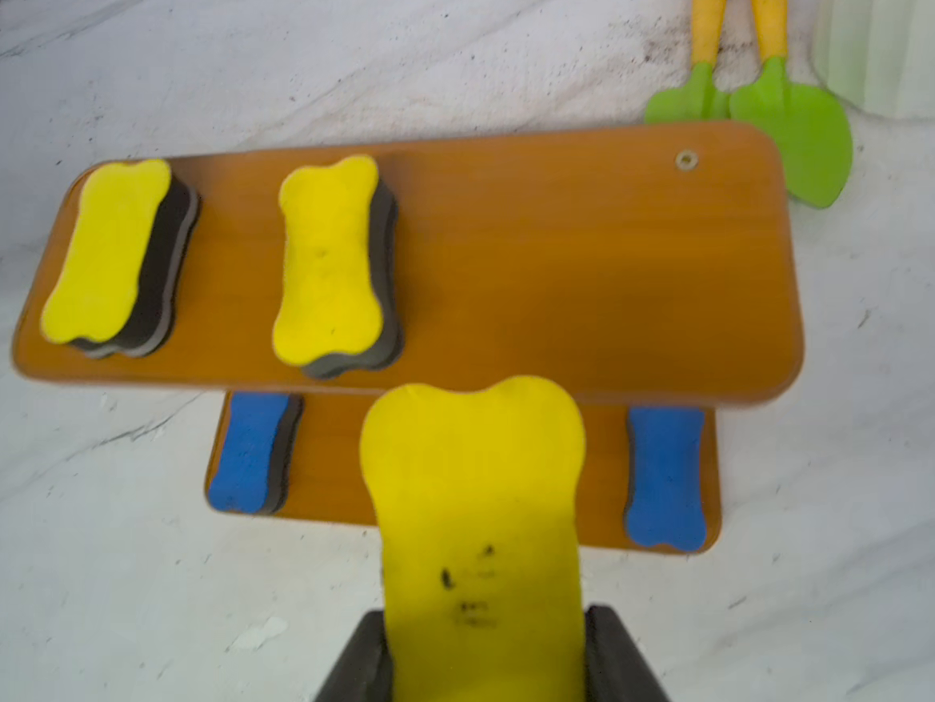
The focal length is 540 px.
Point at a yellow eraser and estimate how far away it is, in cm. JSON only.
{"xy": [470, 463], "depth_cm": 8.5}
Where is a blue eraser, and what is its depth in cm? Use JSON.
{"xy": [667, 519], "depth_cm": 25.7}
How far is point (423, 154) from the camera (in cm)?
21.2
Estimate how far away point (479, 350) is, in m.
0.182
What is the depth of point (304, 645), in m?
0.298
